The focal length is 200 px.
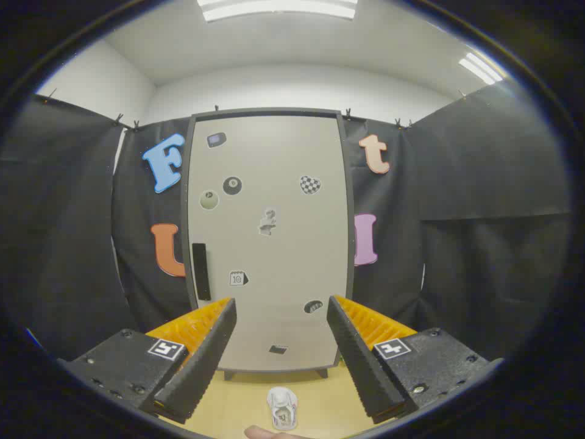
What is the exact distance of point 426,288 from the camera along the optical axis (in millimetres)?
883

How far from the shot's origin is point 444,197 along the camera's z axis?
74.5 cm

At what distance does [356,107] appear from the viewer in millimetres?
1359

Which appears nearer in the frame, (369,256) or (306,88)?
(369,256)

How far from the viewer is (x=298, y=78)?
1410 mm

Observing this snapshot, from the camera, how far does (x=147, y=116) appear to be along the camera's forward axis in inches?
51.22

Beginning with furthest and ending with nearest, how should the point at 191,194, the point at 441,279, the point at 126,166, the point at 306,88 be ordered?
1. the point at 306,88
2. the point at 126,166
3. the point at 441,279
4. the point at 191,194

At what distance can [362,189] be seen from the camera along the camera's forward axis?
3.842 ft

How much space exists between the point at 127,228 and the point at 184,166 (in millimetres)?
953

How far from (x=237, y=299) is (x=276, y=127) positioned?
46.5 centimetres

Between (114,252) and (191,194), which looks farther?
(114,252)

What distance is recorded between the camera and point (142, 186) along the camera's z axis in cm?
98.5

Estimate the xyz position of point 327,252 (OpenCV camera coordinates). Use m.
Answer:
(0.077, 0.082, 0.426)

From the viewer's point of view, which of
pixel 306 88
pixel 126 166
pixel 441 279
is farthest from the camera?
pixel 306 88

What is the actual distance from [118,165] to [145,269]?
0.810 meters

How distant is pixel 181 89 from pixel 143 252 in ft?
5.994

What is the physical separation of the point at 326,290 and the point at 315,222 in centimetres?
18.0

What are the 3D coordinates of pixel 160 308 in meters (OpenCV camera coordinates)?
(-0.827, 0.642, 0.942)

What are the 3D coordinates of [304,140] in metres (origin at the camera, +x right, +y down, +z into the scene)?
(0.032, -0.209, 0.429)

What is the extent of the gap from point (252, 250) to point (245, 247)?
1.6cm

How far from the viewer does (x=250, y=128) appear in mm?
419

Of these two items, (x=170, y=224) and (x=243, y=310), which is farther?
(x=170, y=224)

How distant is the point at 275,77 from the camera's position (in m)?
1.414
